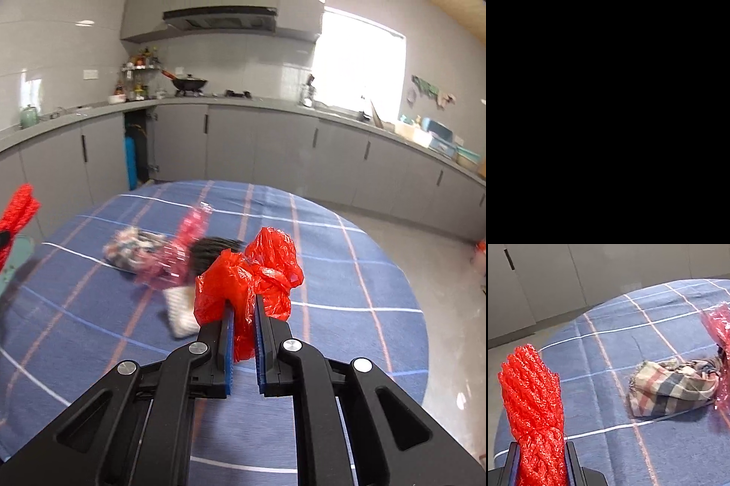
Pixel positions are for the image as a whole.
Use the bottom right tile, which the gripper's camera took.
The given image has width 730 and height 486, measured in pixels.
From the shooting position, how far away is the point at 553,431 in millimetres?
119

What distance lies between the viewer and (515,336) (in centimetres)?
181.6

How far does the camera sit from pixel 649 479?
20.0cm

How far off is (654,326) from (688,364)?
0.14 meters

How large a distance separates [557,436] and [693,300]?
41.3 cm

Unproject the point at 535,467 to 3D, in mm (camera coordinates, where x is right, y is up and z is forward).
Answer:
(-29, -42, 97)

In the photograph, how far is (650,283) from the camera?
6.138 feet

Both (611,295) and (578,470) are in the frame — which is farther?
(611,295)

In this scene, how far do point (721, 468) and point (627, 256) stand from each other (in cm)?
173.2

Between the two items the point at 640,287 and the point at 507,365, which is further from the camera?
the point at 640,287

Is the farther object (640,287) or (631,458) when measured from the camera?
(640,287)

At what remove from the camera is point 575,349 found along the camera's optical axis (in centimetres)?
38.0

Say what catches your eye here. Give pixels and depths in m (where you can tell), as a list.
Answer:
- plaid cloth [670,385]: 0.254 m
- table [711,483]: 0.189 m
- red foam net [537,429]

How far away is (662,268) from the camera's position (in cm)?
182.5

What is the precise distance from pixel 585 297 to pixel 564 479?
1797 millimetres

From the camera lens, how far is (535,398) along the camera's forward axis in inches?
5.09

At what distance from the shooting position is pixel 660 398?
25.6 cm

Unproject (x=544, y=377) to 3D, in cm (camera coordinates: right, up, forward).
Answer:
(-3.6, -0.7, 14.1)
